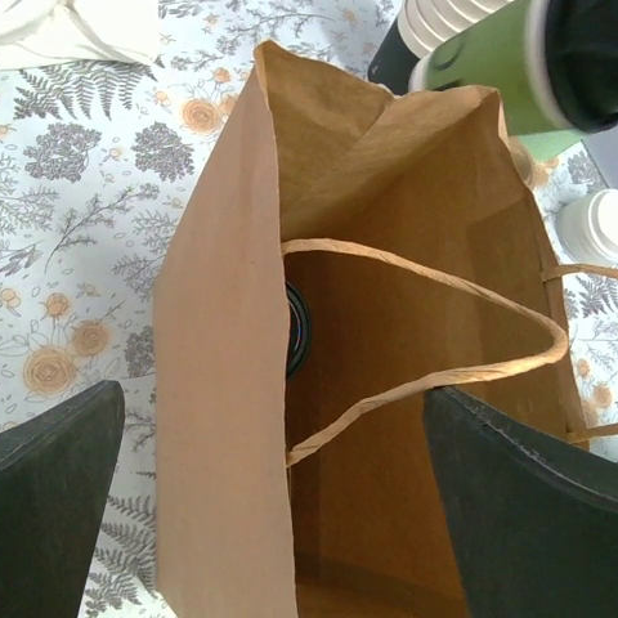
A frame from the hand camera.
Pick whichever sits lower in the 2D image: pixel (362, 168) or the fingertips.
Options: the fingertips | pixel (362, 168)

the fingertips

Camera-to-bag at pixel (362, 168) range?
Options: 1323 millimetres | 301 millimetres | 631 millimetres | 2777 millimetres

301 millimetres

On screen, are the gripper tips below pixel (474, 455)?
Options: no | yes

no

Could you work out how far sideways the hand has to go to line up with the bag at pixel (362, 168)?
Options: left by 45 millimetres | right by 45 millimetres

right by 45 millimetres

